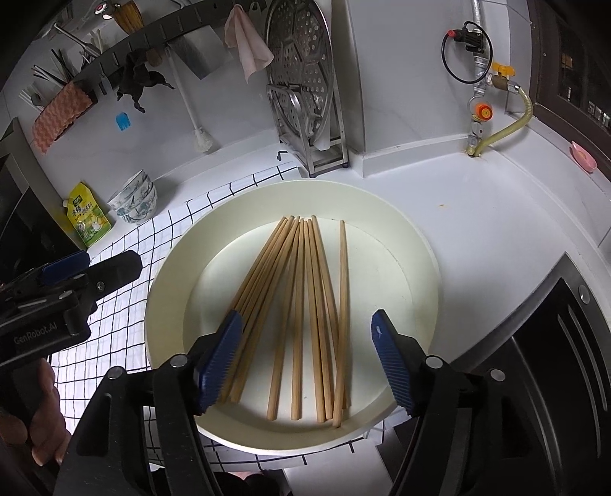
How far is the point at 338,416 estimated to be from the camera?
0.530 feet

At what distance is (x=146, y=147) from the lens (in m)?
0.44

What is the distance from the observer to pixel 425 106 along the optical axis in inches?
12.95

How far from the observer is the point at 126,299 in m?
0.33

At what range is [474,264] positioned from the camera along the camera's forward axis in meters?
0.26

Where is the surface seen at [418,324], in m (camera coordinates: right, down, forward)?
(0.105, 0.060, 0.196)

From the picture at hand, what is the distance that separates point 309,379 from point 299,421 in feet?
0.14

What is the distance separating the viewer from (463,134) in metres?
0.40

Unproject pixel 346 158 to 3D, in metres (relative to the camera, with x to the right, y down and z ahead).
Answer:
(0.076, -0.193, 0.411)

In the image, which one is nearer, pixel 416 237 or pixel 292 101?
pixel 416 237

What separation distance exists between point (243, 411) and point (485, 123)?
2.012 feet

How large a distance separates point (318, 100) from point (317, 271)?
25.0 cm

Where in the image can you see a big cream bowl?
[420,244]

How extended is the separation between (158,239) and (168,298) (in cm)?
22.7

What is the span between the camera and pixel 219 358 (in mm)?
82

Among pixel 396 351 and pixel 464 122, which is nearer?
pixel 396 351

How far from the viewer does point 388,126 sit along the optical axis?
348 mm

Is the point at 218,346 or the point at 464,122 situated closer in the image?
the point at 218,346

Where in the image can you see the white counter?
[477, 214]
